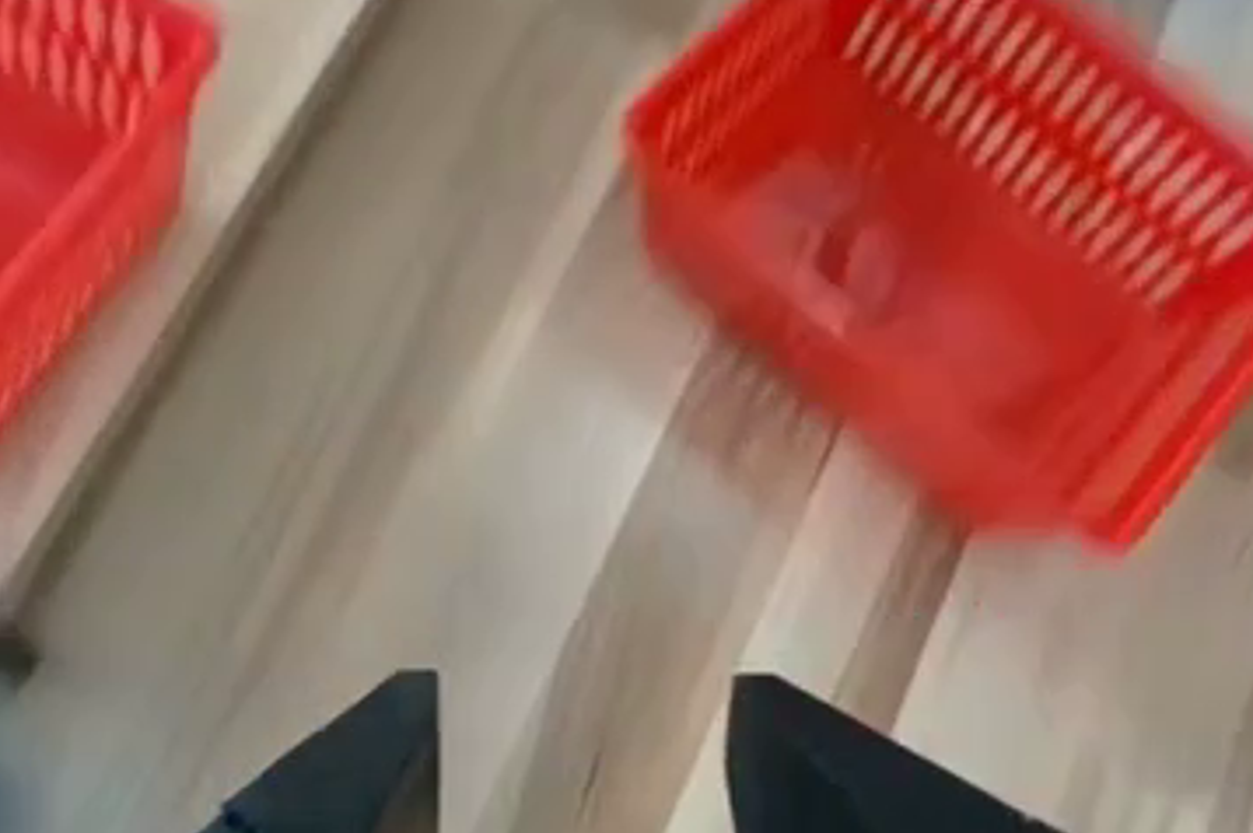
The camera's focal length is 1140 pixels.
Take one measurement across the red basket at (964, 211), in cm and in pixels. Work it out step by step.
Physical size ≈ 15.0 cm
Edges: (728, 21), (1219, 427)
Size in the image = √((1219 − 728)² + (427 − 21)²) = 637 px
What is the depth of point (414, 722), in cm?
9.2
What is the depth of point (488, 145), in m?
0.322
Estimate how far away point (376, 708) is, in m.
0.096
